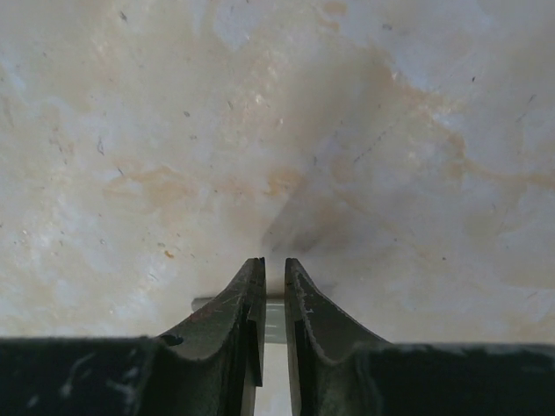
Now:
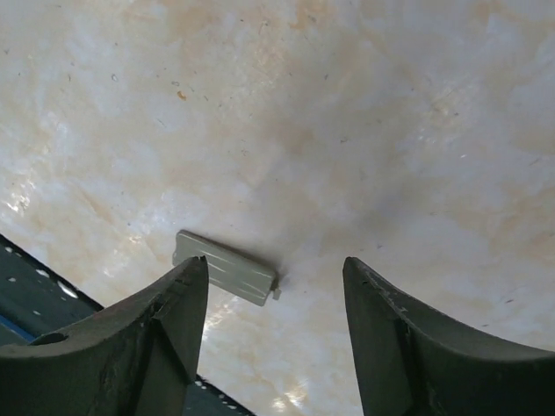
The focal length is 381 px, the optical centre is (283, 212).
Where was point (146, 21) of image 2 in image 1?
[125, 196]
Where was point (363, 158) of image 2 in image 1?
[355, 299]
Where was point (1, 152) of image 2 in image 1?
[8, 304]
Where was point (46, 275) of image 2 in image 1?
hidden
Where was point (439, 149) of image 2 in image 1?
[431, 288]
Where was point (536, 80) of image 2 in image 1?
[522, 226]
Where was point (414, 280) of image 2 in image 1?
hidden
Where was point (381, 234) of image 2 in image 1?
hidden
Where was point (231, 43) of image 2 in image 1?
[209, 210]
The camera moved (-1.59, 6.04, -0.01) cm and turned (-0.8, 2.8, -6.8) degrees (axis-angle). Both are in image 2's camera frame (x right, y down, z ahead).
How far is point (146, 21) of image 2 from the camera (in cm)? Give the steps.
In image 1: (125, 196)
Lens distortion: small
Corrected for the turn = (125, 196) rotated by (0.8, -2.8, 6.8) degrees = (106, 170)
Parallax in y = 170 - 21 = 149 px
Pixels from centre = 170 - 212 = -42 px
Depth = (focal length * move down - pixels from centre * move ahead) / parallax = (381 * 6.04 - (-42) * (-0.01)) / 149 = (2301.24 - 0.42) / 149 = 2300.82 / 149 = 15.4 cm
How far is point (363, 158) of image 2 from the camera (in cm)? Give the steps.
In image 1: (355, 299)
Lens distortion: small
Corrected for the turn = (355, 299) rotated by (0.8, -2.8, 6.8) degrees = (325, 300)
Parallax in y = 300 - 158 = 142 px
Pixels from centre = 300 - 212 = 88 px
Depth = (focal length * move down - pixels from centre * move ahead) / parallax = (381 * 6.04 - 88 * (-0.01)) / 142 = (2301.24 - (-0.88)) / 142 = 2302.12 / 142 = 16.2 cm
